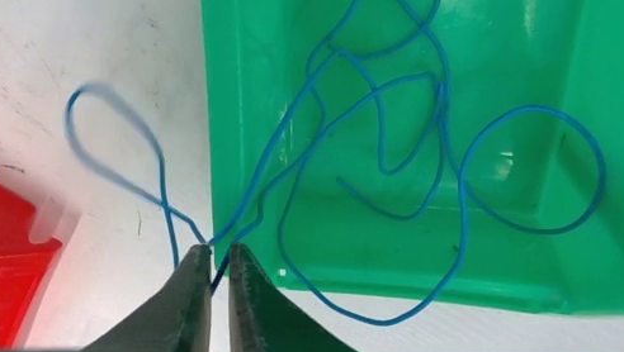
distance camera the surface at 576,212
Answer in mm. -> The surface at 576,212 sits about 206 mm away.
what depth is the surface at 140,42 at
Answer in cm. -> The surface at 140,42 sits about 21.9 cm away.
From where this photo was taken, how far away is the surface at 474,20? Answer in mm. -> Its depth is about 205 mm.
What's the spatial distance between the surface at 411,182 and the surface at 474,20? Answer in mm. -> Just about 65 mm.
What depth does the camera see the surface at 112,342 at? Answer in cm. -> I'd estimate 7.6 cm.
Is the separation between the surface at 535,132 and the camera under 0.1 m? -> No.
